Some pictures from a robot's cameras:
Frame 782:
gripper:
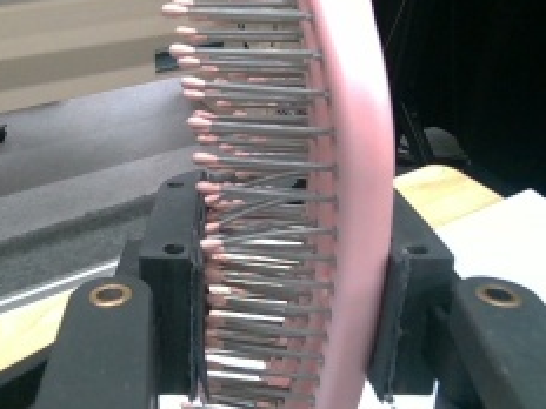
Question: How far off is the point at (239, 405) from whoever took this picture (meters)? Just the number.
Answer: 0.10

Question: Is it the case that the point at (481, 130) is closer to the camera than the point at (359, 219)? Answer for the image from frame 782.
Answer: no

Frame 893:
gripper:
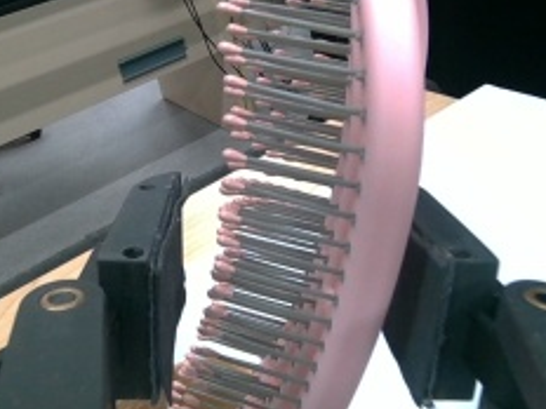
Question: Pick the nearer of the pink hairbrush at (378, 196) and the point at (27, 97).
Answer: pink hairbrush at (378, 196)

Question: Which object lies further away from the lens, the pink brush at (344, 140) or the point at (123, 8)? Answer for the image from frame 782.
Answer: point at (123, 8)

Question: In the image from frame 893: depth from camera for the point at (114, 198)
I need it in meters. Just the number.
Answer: 1.56

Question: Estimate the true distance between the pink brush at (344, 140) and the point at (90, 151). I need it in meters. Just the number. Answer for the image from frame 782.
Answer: 1.74

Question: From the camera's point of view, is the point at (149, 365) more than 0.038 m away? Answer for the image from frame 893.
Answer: yes

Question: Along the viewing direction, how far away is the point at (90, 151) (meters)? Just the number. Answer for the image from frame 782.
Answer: 1.69

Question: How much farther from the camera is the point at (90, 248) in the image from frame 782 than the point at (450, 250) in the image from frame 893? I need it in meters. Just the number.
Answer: 1.26

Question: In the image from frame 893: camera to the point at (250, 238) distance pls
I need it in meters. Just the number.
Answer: 0.09

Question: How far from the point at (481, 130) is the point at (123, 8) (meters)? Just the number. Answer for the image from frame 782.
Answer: 1.07

